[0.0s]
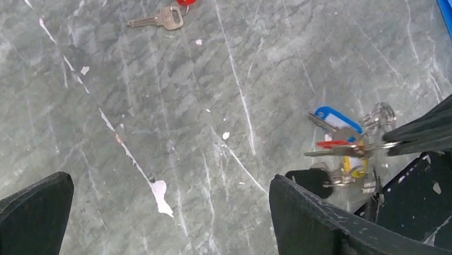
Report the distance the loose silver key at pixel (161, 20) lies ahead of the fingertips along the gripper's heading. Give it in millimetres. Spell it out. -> two hundred twenty-two millimetres
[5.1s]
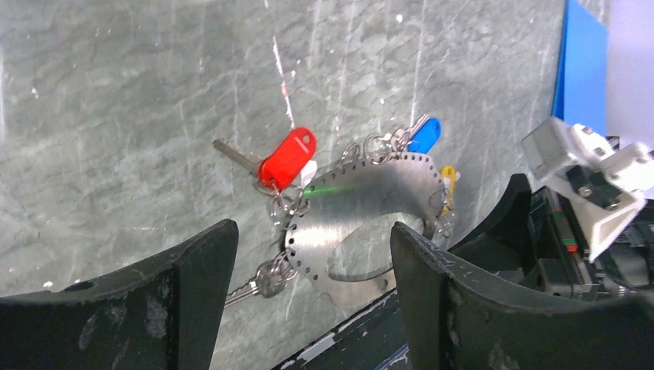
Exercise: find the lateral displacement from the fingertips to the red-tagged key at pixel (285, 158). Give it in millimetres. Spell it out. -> left by twenty millimetres
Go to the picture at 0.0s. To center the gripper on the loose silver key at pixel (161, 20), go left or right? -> left
